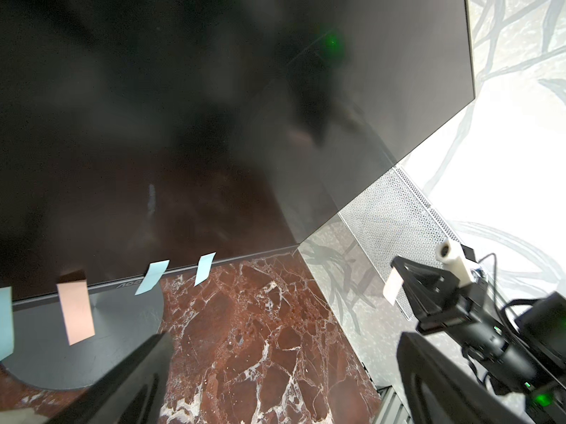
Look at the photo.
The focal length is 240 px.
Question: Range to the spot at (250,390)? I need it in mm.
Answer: Roughly 447 millimeters.

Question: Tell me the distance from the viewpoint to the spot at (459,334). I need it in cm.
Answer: The camera is 30.8 centimeters from the spot at (459,334).

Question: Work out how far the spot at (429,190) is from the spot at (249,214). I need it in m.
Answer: Approximately 0.547 meters.

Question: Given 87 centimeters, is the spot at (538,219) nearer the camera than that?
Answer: Yes.

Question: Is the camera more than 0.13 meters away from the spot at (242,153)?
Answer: Yes.

